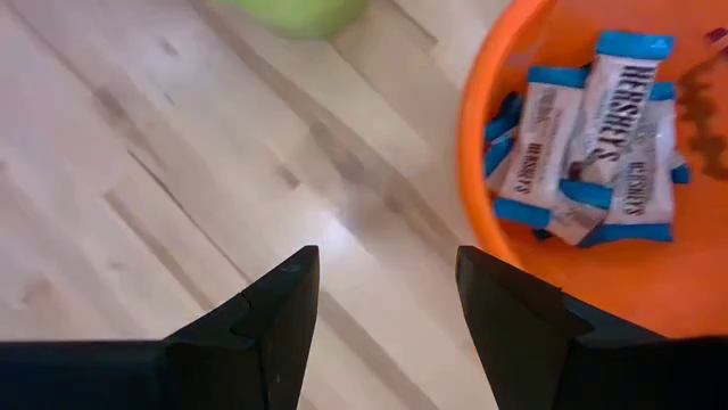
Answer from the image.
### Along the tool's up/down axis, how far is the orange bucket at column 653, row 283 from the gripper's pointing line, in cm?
down 5.5 cm

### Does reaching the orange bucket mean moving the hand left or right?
right

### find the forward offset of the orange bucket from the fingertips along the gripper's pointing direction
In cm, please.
7.6 cm

